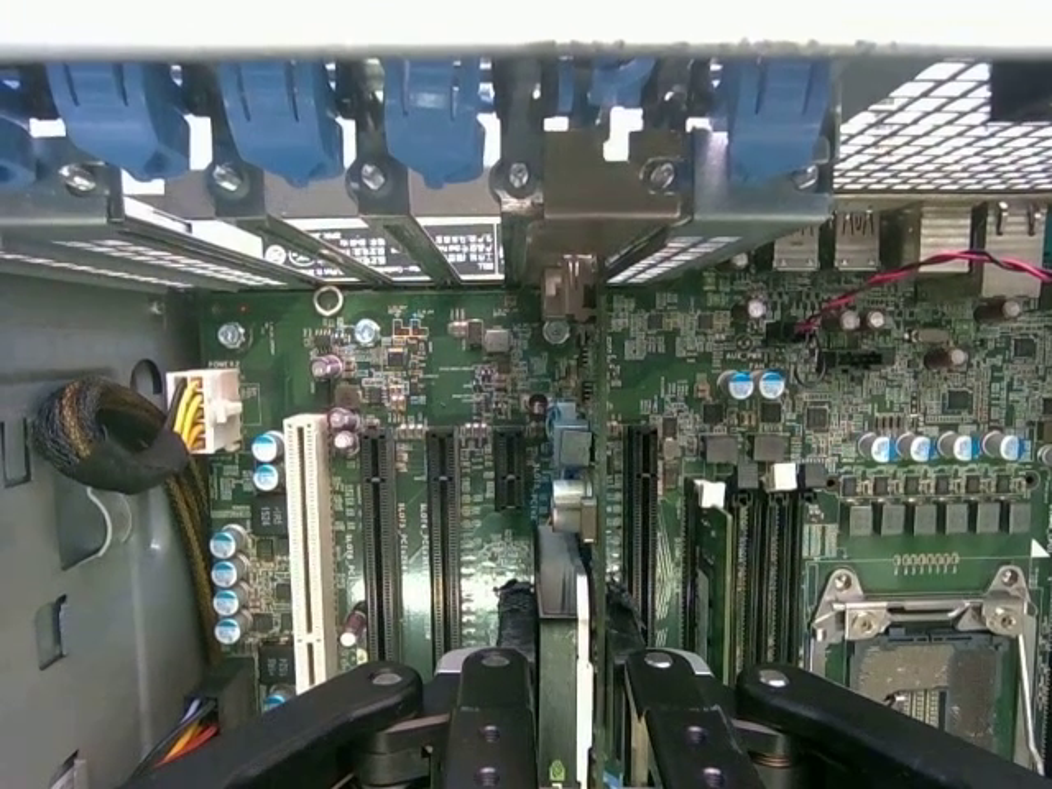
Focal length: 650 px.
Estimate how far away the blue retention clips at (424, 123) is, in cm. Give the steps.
Actual size ≈ 1.1 cm
Edge pixels: (385, 124), (478, 122)
Size in the image = √((478 - 385)² + (124 - 122)²) = 93 px
Distance from the camera = focal length × actual size / size in the image = 650 × 1.1 / 93 = 7.7 cm
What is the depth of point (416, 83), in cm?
7.5
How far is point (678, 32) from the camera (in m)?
0.05
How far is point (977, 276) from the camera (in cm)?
17.5
